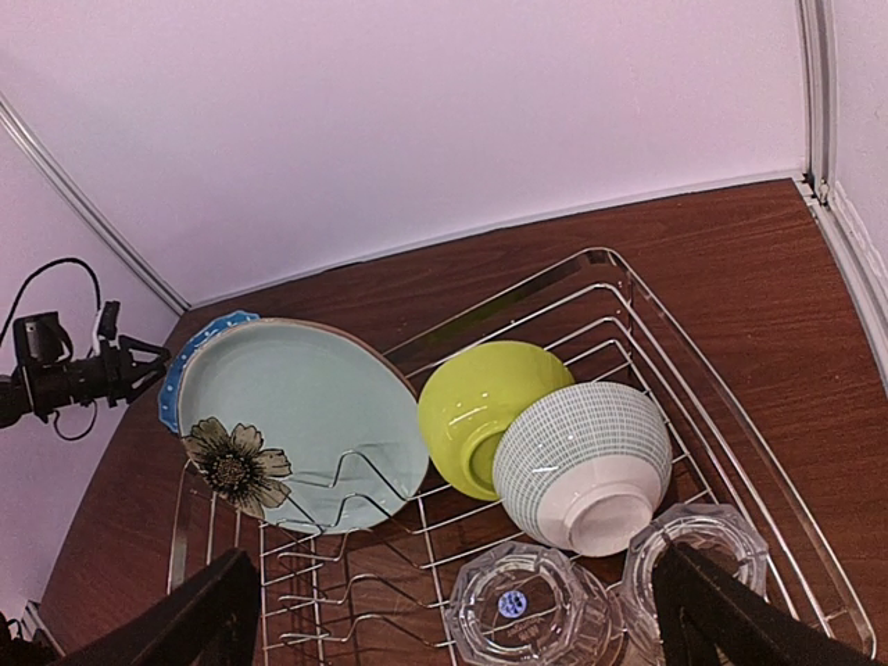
- Test item: indicate whether the yellow-green bowl at 479,391 is located left or right of the gripper.
- Right.
- sideways offset the teal plate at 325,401 vs gripper
Measure in inches.
- Left 3.6 inches.
- Estimate the distance between the fingertips and the dish rack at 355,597. Measure in inches.
- 12.1 inches.
- How far should I advance the hand so its fingertips are level with the teal plate in inches?
- 8.4 inches.
- Gripper needs to go left or right to reach the white bowl at 584,461?
- Right.
- How far must you still advance to be level with the white bowl at 584,461 in inches?
- 4.6 inches.
- How far ahead of your fingertips is the yellow-green bowl at 479,391, counting only the way the gripper faces in inches?
- 7.1 inches.
